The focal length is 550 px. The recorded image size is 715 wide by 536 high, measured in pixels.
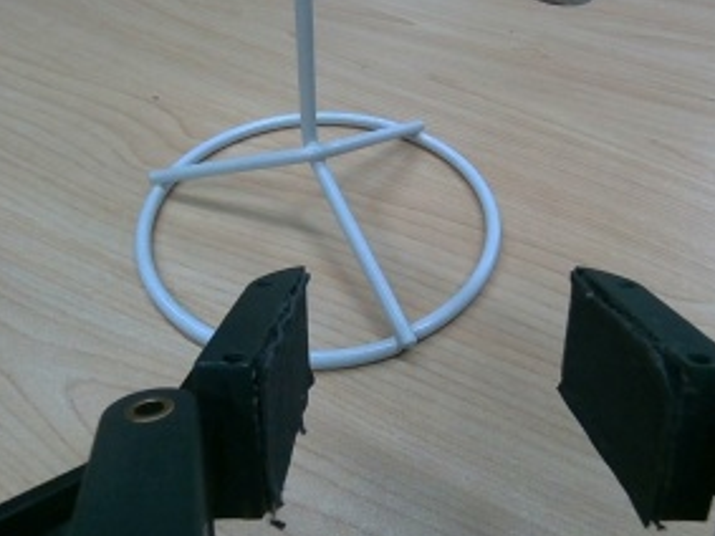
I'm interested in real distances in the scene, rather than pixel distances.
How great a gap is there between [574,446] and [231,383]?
0.386ft

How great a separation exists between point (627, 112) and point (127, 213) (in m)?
0.24

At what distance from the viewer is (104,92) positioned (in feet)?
0.91

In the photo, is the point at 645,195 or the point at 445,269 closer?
the point at 445,269

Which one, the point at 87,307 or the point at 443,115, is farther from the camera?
the point at 443,115

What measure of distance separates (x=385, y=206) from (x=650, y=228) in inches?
4.16

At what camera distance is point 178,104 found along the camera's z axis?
0.885ft

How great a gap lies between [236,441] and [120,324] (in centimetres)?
12.5

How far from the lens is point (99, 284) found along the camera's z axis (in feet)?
0.63

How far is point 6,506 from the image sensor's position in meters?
0.06

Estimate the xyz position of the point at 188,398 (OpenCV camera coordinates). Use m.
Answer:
(-0.021, 0.016, 0.069)

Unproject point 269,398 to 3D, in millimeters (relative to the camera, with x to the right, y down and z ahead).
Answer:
(-12, 17, 73)

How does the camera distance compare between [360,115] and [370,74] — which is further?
[370,74]

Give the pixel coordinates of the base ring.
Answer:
(493, 228)

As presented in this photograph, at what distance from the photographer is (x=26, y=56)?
0.990 ft

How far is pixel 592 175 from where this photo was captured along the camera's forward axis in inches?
9.18

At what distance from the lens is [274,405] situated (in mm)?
76

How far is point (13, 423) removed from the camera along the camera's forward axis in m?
0.16
